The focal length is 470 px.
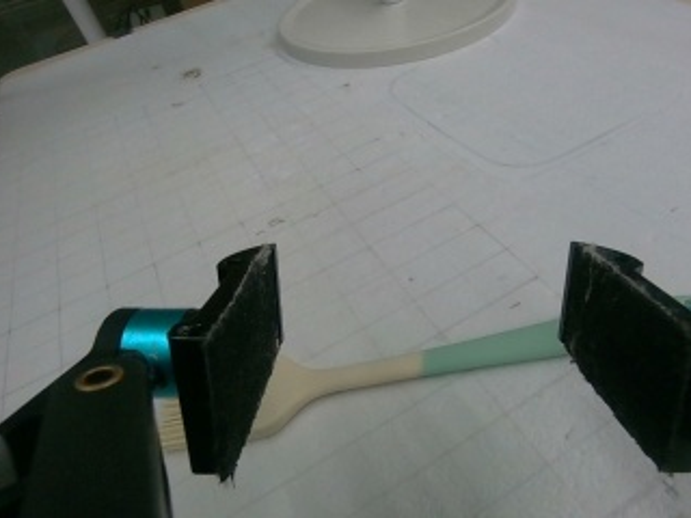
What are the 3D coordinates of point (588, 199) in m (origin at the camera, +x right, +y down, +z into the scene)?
(0.113, -0.028, 0.210)

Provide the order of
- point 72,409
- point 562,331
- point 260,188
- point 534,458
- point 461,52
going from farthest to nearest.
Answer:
1. point 461,52
2. point 260,188
3. point 534,458
4. point 562,331
5. point 72,409

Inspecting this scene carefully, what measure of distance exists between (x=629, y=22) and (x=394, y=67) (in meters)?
0.17

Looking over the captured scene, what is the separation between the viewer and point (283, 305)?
0.674 ft

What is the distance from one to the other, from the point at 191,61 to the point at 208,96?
0.282ft

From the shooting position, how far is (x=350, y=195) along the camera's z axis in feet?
0.82

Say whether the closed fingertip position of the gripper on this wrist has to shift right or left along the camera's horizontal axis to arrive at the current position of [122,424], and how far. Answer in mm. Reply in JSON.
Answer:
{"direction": "left", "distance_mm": 43}

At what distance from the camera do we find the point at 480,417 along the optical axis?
0.501 ft

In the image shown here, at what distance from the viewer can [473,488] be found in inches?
5.45

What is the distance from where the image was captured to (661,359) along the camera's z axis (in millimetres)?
67

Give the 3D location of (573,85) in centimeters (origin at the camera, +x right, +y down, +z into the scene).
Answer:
(14.0, -10.7, 27.9)

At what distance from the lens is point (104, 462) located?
52 mm

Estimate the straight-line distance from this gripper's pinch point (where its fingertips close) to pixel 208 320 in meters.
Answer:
0.05

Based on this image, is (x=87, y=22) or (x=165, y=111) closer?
(x=165, y=111)

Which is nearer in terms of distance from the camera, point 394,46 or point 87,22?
point 394,46

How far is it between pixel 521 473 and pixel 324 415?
67 millimetres

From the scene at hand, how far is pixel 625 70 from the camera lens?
280mm

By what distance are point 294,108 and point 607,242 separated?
223 mm

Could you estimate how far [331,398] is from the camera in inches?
6.68

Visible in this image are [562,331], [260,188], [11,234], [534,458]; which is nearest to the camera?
[562,331]

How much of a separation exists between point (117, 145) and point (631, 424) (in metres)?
0.36

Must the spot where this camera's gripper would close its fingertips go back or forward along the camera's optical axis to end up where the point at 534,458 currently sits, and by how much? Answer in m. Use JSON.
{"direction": "forward", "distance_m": 0.029}

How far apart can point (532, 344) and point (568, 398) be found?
21mm

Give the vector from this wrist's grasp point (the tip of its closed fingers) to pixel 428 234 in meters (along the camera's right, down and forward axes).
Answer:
(0.023, -0.018, 0.105)

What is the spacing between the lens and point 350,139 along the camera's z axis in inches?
11.32

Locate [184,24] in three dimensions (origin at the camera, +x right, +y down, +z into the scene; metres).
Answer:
(-0.174, -0.254, 0.516)
